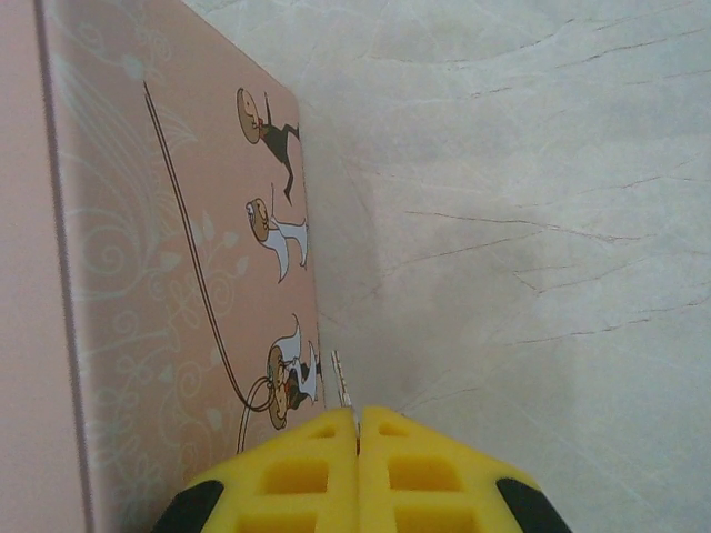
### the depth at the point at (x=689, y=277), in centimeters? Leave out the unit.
10.9

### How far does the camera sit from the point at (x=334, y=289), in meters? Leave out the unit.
0.136

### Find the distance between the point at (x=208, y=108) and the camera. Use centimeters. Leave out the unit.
8.6

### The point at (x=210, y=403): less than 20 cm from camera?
Yes

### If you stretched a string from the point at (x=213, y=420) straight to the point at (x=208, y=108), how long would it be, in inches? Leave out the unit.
2.3

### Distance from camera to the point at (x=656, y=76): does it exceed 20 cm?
No

